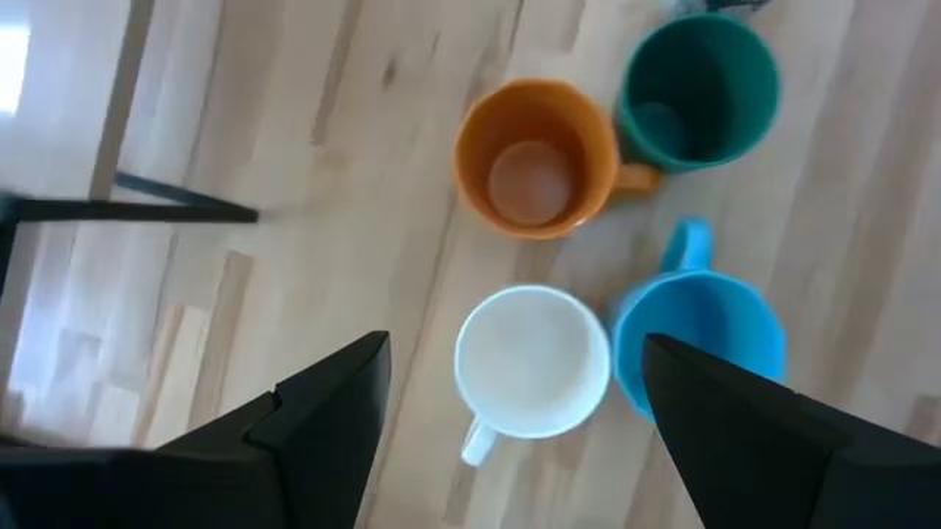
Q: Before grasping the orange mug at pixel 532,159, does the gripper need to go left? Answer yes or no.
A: no
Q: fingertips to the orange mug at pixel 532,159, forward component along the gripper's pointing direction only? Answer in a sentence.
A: The orange mug at pixel 532,159 is 253 mm ahead.
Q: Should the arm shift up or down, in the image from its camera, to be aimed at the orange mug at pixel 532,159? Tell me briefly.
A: Direction: up.
